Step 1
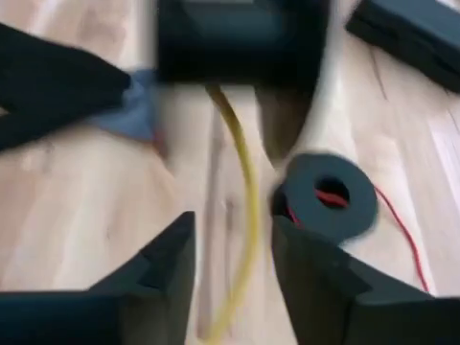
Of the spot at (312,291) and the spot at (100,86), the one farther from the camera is the spot at (100,86).
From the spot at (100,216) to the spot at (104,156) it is 0.048m.
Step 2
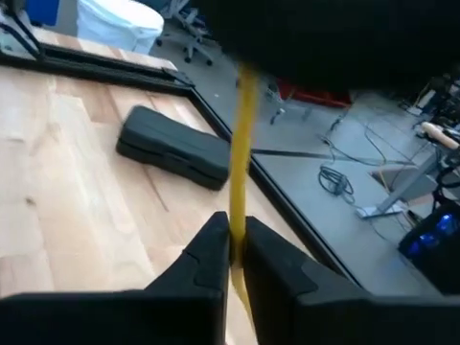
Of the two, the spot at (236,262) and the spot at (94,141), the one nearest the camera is the spot at (236,262).
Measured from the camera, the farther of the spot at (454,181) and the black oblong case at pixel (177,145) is the spot at (454,181).
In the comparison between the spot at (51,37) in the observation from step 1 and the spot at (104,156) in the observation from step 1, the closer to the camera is the spot at (104,156) in the observation from step 1.
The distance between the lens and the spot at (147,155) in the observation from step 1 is 0.234m.
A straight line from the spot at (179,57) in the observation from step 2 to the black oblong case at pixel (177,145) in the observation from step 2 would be 3.127m long.
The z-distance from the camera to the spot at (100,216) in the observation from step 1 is 0.204m.
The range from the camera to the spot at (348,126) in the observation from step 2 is 4.093m.
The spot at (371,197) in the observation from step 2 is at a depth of 2.771m.
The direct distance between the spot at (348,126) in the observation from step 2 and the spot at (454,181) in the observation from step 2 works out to 2.057m.
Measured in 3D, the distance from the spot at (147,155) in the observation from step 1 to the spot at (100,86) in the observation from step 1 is 0.066m.
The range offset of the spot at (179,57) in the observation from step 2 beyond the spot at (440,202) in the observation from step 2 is 1.029m.
